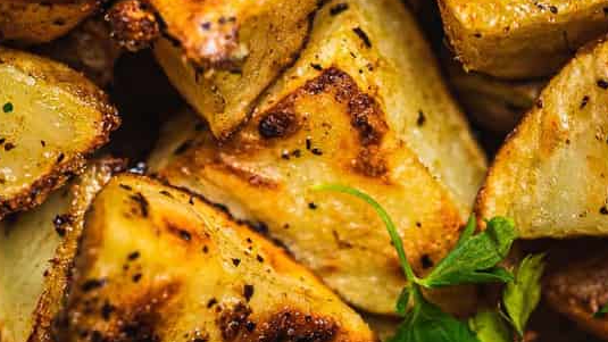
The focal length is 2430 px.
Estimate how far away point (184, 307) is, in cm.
25.6
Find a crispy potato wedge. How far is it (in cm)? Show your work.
Location: (344, 142)
Endpoints: (296, 257), (404, 6)
Size in pixels = sqrt((404 - 296)^2 + (257 - 6)^2) = 273 px
True size: about 3.1 cm
Depth = focal length * true size / size in pixels = 2430 * 3.1 / 273 = 27.6 cm
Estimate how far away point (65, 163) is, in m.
0.269
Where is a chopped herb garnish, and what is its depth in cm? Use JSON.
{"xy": [441, 328], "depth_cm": 27.2}
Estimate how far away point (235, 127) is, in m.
0.270
